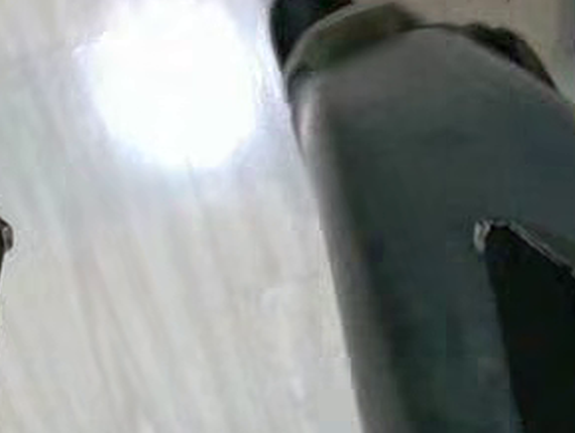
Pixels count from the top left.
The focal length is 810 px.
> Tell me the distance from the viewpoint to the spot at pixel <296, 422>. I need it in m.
0.710 m
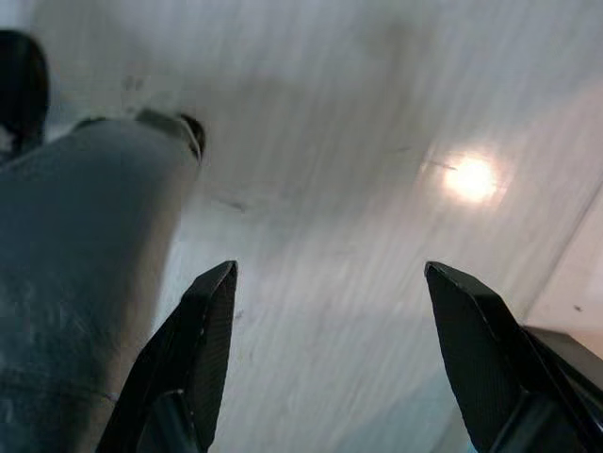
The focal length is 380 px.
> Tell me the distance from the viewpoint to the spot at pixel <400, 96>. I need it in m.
0.560 m
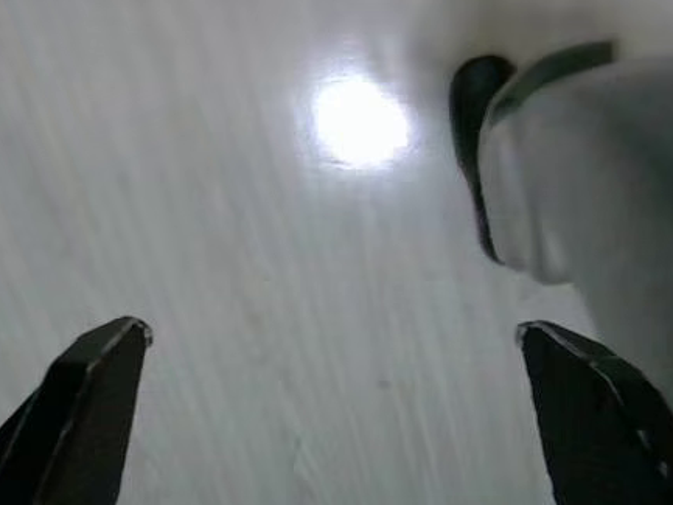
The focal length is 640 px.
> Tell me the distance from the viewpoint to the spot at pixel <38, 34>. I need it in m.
0.562 m
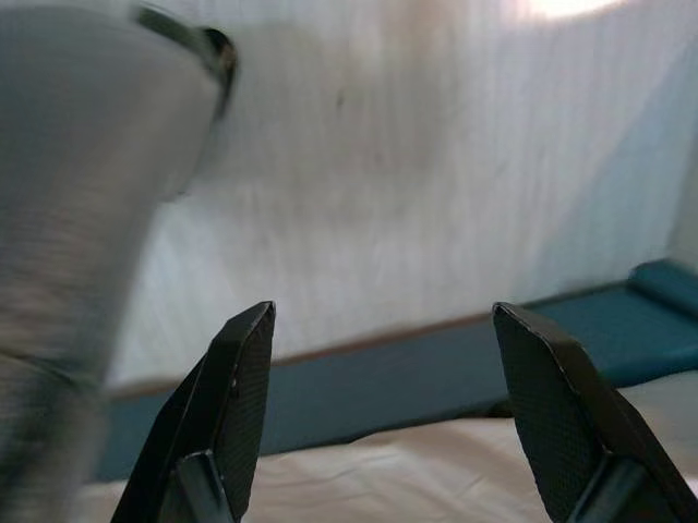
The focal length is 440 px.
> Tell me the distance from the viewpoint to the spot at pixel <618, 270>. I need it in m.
0.808 m
